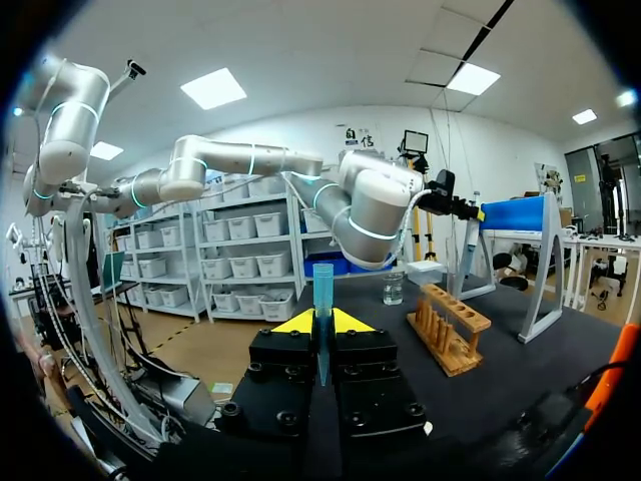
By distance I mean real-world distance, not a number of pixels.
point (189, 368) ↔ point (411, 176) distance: 1.92 m.
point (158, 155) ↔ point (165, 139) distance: 0.48 m.
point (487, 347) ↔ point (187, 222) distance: 2.99 m.
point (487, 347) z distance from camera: 0.26 m.
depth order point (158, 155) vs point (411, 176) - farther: Point (158, 155).
